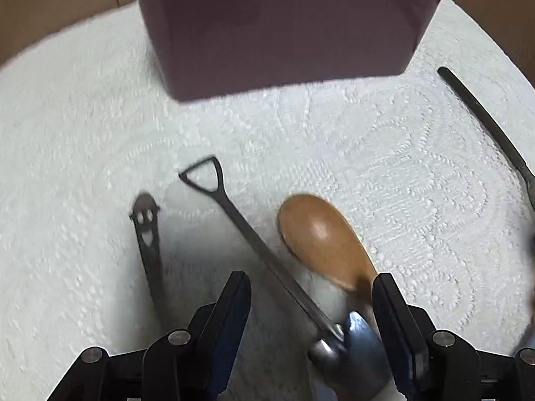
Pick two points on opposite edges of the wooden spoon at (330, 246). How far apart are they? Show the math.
Real span ≈ 2.7 cm
Opposite edges: (310, 269), (350, 226)
Span in the image = √((350 − 310)² + (269 − 226)²) = 59 px
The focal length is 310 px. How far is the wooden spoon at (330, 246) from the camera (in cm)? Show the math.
Depth = focal length × real span / span in the image = 310 × 2.7 / 59 = 14.2 cm
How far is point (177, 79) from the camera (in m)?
0.148
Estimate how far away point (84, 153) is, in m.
0.160
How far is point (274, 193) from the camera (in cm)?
16.5
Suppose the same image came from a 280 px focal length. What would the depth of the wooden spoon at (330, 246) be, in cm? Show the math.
Depth = focal length × real span / span in the image = 280 × 2.7 / 59 = 12.8 cm
